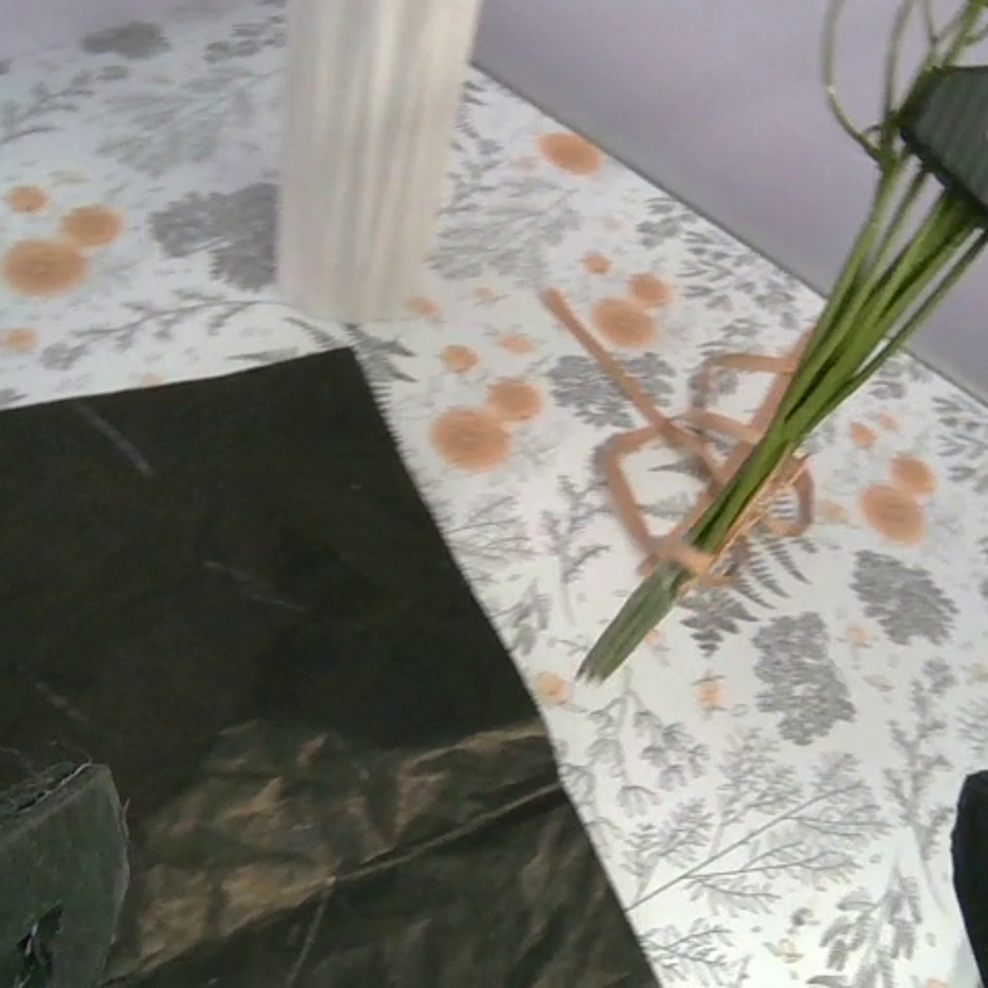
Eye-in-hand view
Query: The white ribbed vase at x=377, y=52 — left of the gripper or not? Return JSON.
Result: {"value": true}
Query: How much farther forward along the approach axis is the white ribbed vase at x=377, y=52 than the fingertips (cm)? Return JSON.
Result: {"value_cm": 33.8}
